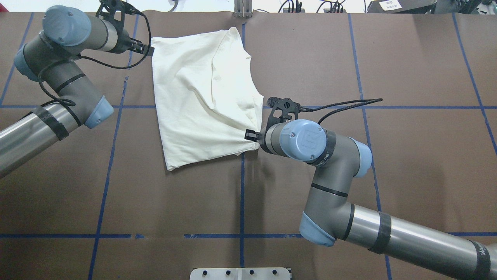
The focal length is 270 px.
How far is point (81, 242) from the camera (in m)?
0.740
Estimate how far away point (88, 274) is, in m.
0.717
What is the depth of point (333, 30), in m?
1.019
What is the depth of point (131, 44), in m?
0.735
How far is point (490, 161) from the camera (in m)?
0.847
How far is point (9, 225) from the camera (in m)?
0.757
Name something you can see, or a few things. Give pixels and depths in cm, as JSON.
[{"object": "aluminium frame post", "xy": [242, 8], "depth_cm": 99.0}]
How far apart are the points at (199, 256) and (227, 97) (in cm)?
48.8
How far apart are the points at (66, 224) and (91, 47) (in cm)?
49.4
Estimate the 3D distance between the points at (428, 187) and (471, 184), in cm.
13.6
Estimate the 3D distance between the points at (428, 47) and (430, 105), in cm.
24.1
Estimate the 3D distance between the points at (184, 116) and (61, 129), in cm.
34.1
